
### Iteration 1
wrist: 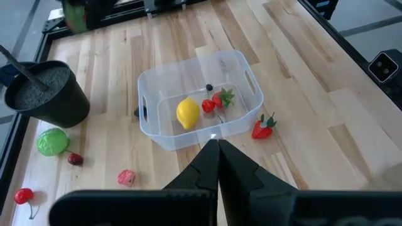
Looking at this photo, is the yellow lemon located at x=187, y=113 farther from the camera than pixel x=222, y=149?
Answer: yes
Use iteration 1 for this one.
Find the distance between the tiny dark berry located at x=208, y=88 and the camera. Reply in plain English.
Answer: As far as I can tell, the tiny dark berry located at x=208, y=88 is 16.3 in from the camera.
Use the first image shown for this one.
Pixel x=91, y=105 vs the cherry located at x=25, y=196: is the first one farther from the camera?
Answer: yes

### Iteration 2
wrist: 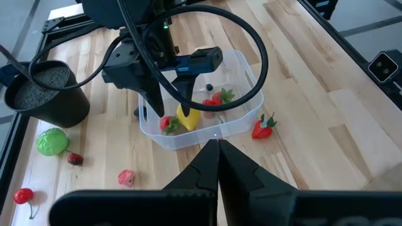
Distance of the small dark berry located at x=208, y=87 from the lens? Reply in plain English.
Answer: Measured from the camera, the small dark berry located at x=208, y=87 is 16.6 in away.
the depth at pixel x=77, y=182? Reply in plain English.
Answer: In camera coordinates, pixel x=77, y=182 has a depth of 13.7 in.

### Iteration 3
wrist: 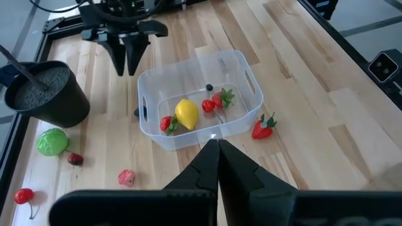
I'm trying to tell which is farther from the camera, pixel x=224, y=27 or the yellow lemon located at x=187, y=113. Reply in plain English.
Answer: Given pixel x=224, y=27 and the yellow lemon located at x=187, y=113, the farther one from the lens is pixel x=224, y=27.
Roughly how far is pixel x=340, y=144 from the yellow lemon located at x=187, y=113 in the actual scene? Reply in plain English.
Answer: Measured point to point, pixel x=340, y=144 and the yellow lemon located at x=187, y=113 are 10.2 in apart.
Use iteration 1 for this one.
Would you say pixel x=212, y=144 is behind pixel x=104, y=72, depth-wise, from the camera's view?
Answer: no
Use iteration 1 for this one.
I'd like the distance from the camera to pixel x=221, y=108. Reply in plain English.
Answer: The z-distance from the camera to pixel x=221, y=108 is 15.5 in.

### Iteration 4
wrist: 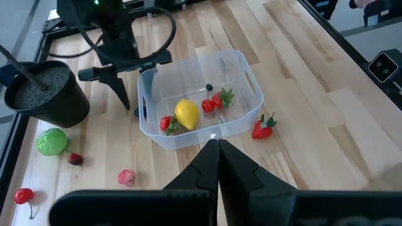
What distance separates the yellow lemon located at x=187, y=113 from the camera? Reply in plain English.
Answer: The distance between the lens and the yellow lemon located at x=187, y=113 is 14.1 in.
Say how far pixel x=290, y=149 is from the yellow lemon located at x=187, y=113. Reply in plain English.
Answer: The actual distance between pixel x=290, y=149 and the yellow lemon located at x=187, y=113 is close to 7.2 in.
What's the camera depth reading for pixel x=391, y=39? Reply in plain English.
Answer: The distance from the camera to pixel x=391, y=39 is 53.8 in.
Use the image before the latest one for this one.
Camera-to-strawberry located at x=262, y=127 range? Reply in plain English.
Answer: The distance between the camera and the strawberry located at x=262, y=127 comes out to 13.7 in.
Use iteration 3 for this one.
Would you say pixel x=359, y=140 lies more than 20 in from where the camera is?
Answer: no
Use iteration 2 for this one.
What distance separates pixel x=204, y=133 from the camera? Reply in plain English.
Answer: The distance between the camera and pixel x=204, y=133 comes out to 13.2 in.
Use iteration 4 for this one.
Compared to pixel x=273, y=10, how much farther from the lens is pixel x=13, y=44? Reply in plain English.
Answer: Depth-wise, pixel x=13, y=44 exceeds pixel x=273, y=10 by 58.3 in.
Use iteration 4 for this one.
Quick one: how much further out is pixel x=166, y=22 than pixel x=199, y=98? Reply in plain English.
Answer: The distance from the camera to pixel x=166, y=22 exceeds that to pixel x=199, y=98 by 6.1 in.
